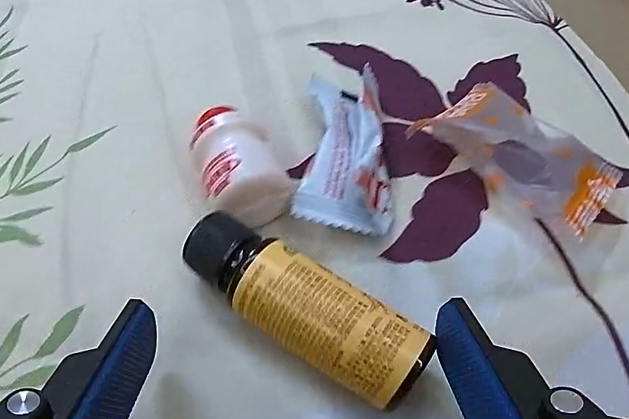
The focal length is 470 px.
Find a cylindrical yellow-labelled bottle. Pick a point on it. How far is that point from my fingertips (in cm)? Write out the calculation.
Where the fingertips would meet: pixel (296, 310), depth ≈ 13.1 cm
Cylindrical yellow-labelled bottle: pixel (308, 310), depth ≈ 11.2 cm
Forward = object depth − fingertip depth = 11.2 − 13.1 = -1.9 cm
Right of the fingertips ≈ 0.3 cm
Down from the fingertips ≈ -0.5 cm
Distance = √(forward² + right² + down²) = √((-1.9)² + 0.3² + (-0.5)²) = 2.0 cm
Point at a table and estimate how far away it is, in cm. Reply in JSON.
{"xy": [5, 275], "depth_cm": 13.6}
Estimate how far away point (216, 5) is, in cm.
23.7
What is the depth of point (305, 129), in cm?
18.0
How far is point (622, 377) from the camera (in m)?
0.115
